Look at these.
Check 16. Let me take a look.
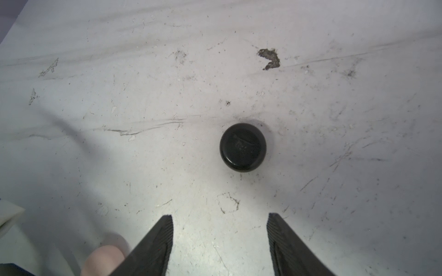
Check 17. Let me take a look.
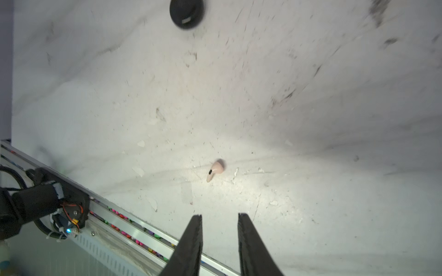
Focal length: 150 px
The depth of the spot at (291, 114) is 0.184 meters.
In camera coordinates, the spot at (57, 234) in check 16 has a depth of 0.207 meters.
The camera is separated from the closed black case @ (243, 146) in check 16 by 0.159 meters.
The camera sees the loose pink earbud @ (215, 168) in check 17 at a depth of 0.208 meters.
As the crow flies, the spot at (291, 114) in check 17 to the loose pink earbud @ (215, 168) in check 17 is 0.114 meters.
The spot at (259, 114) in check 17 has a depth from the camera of 0.197 meters.
